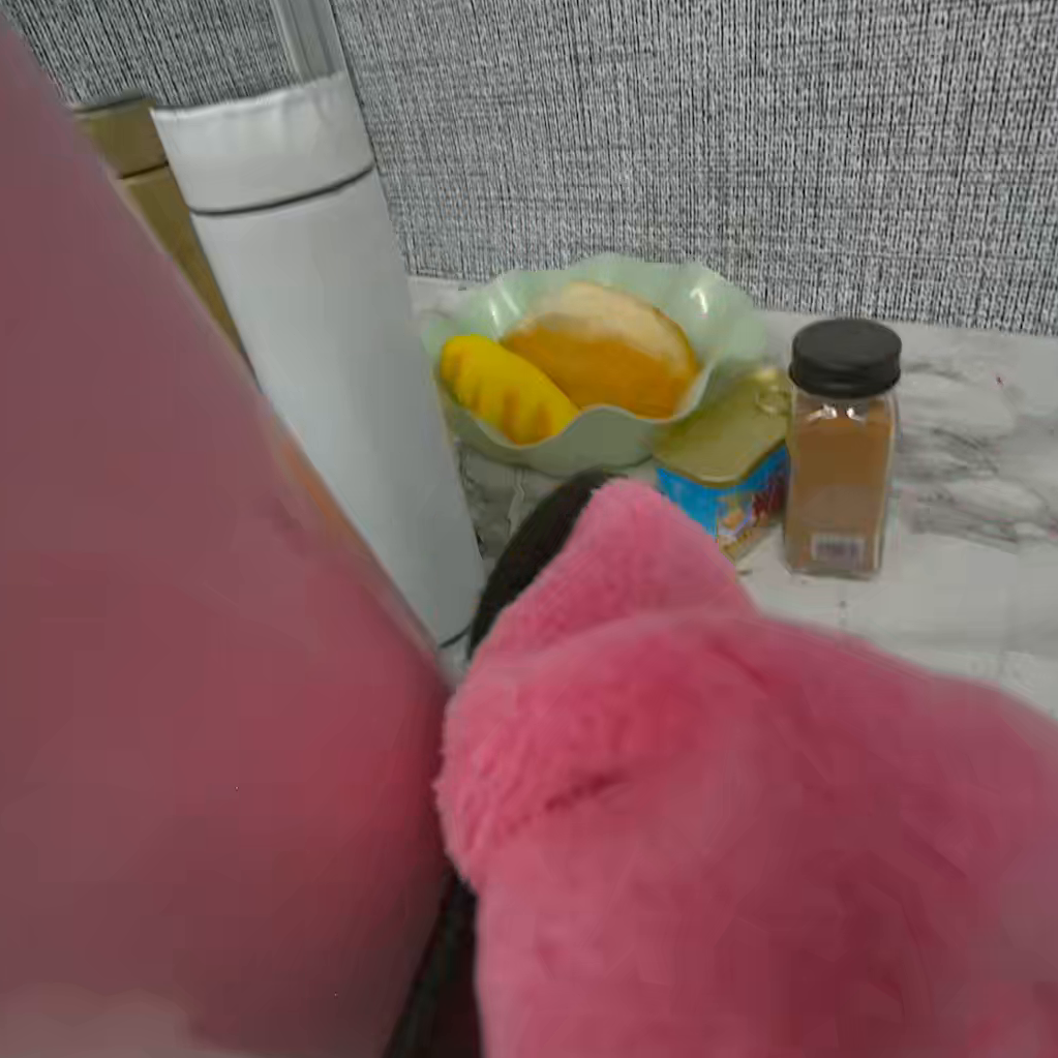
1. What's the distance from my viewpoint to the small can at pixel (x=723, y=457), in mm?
334 millimetres
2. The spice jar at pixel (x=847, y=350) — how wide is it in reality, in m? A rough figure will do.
0.04 metres
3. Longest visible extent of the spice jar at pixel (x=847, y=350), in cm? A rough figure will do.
11 centimetres
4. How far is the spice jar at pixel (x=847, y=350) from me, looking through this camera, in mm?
281 millimetres
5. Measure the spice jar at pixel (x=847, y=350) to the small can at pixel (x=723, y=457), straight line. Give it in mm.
77 millimetres
